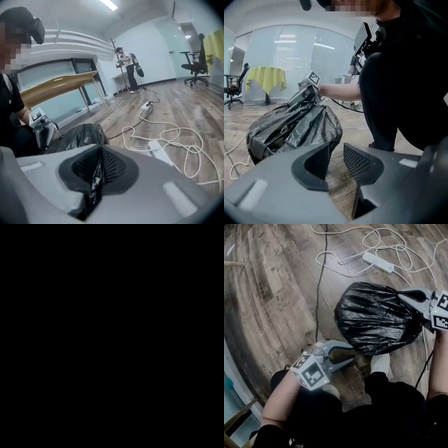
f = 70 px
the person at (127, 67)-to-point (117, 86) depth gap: 116 cm.
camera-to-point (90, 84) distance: 226 cm.
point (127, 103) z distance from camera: 129 cm.
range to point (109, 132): 63 cm.
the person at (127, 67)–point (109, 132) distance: 217 cm.
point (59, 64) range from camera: 138 cm.
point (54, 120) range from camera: 136 cm.
